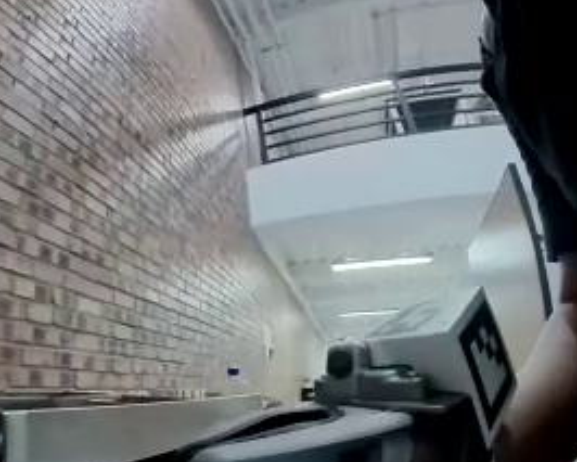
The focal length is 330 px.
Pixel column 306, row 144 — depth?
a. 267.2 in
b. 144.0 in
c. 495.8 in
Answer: b
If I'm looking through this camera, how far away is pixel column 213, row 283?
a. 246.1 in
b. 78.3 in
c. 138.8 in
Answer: b
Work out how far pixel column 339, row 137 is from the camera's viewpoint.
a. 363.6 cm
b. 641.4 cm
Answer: a
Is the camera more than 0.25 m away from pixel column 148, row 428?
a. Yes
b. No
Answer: a
